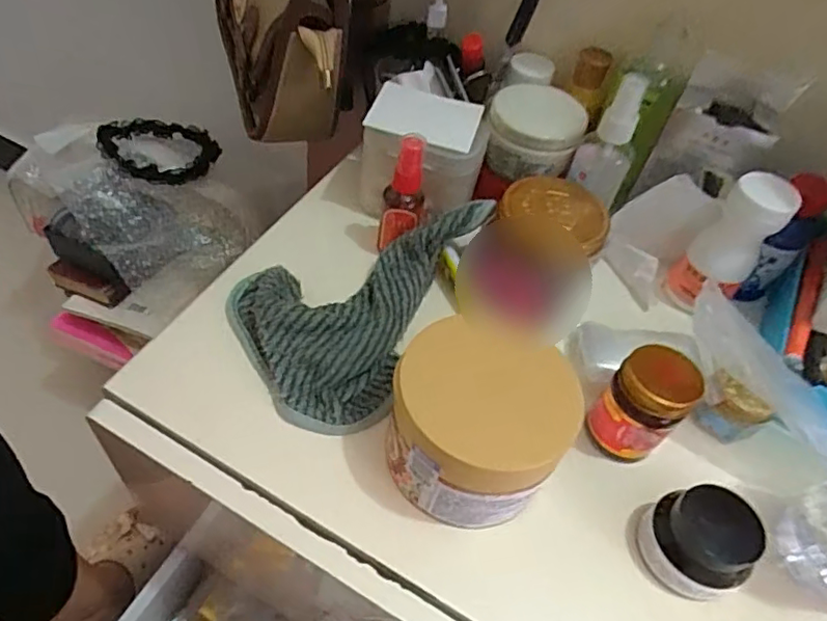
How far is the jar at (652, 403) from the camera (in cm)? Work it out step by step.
Edge pixels: (683, 353), (604, 453)
True size ≈ 7.6 cm
Size in the image = sqrt((683 - 604)^2 + (453 - 353)^2) = 127 px
Focal length ≈ 600 px
Depth = focal length * true size / size in the image = 600 * 7.6 / 127 = 35.9 cm
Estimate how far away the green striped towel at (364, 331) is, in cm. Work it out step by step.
Edge pixels: (226, 303), (491, 217)
True size ≈ 19.4 cm
Size in the image = sqrt((491 - 226)^2 + (303 - 217)^2) = 279 px
Depth = focal length * true size / size in the image = 600 * 19.4 / 279 = 41.7 cm
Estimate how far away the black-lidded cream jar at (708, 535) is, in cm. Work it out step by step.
Edge pixels: (634, 539), (766, 539)
True size ≈ 7.0 cm
Size in the image = 766 - 634 = 132 px
Depth = focal length * true size / size in the image = 600 * 7.0 / 132 = 31.8 cm
